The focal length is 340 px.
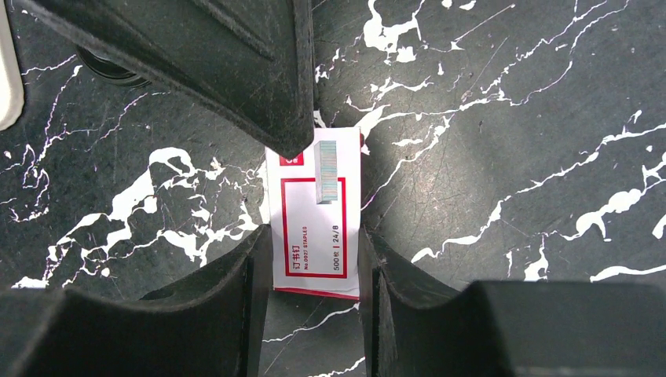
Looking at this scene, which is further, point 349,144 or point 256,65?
point 349,144

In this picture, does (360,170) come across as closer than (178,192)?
Yes

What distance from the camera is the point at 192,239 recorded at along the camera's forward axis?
160 mm

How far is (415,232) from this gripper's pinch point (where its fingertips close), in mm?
44

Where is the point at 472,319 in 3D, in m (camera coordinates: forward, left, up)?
(0.035, -0.014, -0.013)

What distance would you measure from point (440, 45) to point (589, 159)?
0.08 metres

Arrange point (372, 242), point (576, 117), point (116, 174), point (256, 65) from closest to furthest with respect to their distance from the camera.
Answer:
1. point (256, 65)
2. point (372, 242)
3. point (576, 117)
4. point (116, 174)

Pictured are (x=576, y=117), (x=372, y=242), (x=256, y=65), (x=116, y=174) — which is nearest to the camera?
(x=256, y=65)

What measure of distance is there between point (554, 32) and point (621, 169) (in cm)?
6.3

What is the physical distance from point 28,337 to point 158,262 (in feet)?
0.48

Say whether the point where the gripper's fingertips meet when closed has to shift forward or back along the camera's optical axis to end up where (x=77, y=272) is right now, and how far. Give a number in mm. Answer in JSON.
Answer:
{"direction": "forward", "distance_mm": 19}

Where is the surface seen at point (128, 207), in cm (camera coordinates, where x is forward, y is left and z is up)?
(16.1, 9.8, -0.7)

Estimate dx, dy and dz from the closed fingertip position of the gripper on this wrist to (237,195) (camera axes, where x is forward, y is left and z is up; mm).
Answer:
(6, 36, 16)

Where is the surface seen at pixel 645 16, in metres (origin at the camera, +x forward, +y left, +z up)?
(0.131, -0.121, 0.068)

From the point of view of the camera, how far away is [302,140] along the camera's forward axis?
11.4 cm

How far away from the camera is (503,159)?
14.3cm

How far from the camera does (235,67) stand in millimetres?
94

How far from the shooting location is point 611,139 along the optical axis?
0.14 meters

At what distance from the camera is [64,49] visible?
0.498 ft

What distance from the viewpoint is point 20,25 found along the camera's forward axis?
0.15 meters

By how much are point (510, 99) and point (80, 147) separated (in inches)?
7.61

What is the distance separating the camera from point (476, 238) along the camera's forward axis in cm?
14.9

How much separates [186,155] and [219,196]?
2.4cm

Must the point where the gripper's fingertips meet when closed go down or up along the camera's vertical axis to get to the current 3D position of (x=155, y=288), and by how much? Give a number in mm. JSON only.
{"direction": "down", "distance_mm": 30}

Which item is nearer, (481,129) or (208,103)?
(208,103)

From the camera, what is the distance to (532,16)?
13.4cm

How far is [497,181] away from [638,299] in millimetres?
119
